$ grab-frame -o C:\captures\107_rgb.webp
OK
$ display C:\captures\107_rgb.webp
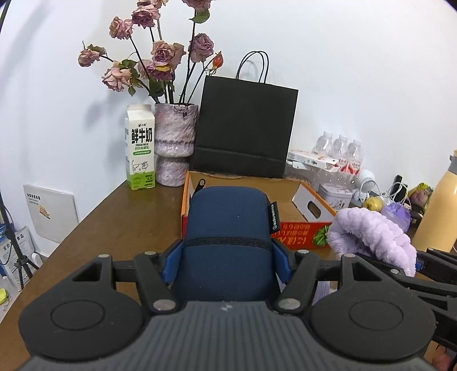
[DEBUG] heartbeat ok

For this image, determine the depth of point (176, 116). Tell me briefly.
Maybe 52.6 centimeters.
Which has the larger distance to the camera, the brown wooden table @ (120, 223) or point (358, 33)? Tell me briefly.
Point (358, 33) is the more distant one.
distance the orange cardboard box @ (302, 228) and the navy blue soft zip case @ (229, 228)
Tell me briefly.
Close to 28.8 centimeters.
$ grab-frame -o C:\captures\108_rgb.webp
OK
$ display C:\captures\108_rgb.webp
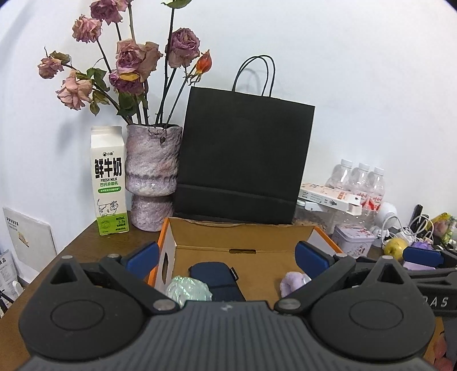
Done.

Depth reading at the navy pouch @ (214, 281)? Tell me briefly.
Close to 30.7 centimeters.
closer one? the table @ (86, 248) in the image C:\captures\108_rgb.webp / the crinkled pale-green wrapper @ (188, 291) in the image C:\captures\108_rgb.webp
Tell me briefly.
The nearer one is the crinkled pale-green wrapper.
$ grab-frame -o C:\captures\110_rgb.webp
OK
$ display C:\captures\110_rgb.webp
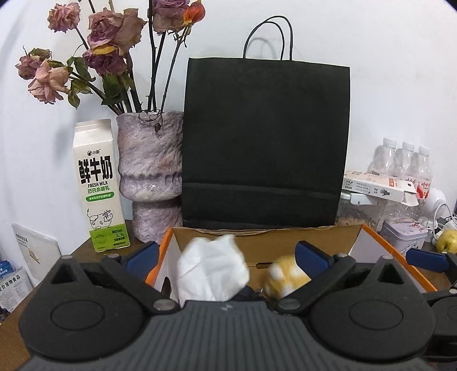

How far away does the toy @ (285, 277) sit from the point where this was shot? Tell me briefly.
Looks like 22.8 centimeters.
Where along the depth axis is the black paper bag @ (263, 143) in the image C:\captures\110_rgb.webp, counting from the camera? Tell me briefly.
30.3 centimeters or so.
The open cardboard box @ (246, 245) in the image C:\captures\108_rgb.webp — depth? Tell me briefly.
Estimated at 44.4 centimeters.
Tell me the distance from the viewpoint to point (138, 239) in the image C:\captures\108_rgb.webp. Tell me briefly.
43.2 centimeters, roughly.
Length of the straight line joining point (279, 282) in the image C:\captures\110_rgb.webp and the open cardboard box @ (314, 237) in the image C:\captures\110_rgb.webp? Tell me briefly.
The distance is about 12.7 centimeters.
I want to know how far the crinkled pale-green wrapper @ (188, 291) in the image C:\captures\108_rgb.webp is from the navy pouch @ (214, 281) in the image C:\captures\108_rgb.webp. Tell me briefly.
About 7.6 centimeters, straight-line.
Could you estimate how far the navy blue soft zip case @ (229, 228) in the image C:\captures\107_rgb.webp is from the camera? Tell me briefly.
Roughly 13.9 centimeters.
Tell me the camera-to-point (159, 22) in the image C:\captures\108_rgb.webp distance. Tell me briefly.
I'd estimate 41.2 centimeters.
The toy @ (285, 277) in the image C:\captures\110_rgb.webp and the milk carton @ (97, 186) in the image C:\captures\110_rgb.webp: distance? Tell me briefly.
I'd say 31.3 centimeters.
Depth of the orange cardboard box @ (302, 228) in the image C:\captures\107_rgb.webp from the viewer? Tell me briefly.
Its depth is about 38.4 centimeters.
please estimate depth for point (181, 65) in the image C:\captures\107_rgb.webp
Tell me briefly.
I'd estimate 57.6 centimeters.
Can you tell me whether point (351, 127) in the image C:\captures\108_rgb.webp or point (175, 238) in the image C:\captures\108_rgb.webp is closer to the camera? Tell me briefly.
Pretty sure it's point (175, 238) in the image C:\captures\108_rgb.webp.
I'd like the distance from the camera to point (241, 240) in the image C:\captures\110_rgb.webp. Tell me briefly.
Depth: 31.4 centimeters.
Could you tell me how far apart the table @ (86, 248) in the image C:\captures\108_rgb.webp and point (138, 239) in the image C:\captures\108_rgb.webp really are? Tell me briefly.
Close to 12.3 centimeters.
